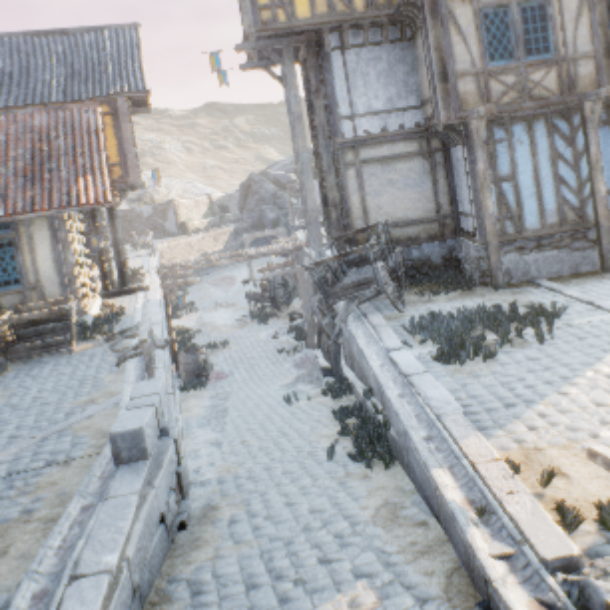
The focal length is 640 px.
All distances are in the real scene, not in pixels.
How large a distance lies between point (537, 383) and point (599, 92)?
297 inches

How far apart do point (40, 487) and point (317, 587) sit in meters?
3.93

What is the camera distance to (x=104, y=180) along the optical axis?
1742cm

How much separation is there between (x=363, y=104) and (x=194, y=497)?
10.6m

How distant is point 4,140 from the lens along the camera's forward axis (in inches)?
704

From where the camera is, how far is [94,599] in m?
5.59

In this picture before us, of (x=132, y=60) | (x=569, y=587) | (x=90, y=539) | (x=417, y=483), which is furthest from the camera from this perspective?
(x=132, y=60)

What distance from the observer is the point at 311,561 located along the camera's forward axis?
679cm

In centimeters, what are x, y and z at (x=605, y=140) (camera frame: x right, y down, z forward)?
(783, -430, 1565)

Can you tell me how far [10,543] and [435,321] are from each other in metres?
7.32

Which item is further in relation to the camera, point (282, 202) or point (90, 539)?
point (282, 202)

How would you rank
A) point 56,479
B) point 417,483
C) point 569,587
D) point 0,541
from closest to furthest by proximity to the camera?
point 569,587 → point 0,541 → point 417,483 → point 56,479

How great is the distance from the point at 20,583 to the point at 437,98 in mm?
12048

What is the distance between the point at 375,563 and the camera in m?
6.39

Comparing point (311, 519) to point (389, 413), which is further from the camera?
point (389, 413)

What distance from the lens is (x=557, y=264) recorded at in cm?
1476

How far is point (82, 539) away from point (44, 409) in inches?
208

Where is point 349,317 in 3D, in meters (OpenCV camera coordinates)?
(1.02, 0.19, 14.11)

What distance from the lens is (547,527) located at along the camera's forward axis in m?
5.27

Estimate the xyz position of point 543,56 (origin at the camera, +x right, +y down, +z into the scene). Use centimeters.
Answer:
(549, -572, 1364)

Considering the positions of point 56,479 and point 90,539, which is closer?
point 90,539

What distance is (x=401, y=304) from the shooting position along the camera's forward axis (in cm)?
1418

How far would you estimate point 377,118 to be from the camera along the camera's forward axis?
16.2 metres
